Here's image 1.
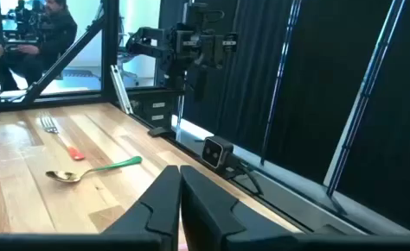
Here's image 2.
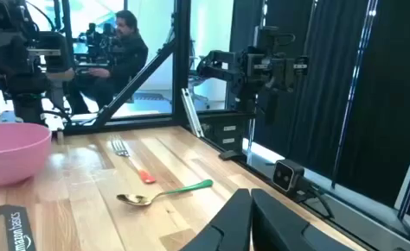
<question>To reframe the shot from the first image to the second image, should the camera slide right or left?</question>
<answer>Left.</answer>
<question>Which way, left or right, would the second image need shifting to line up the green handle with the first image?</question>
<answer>Left.</answer>
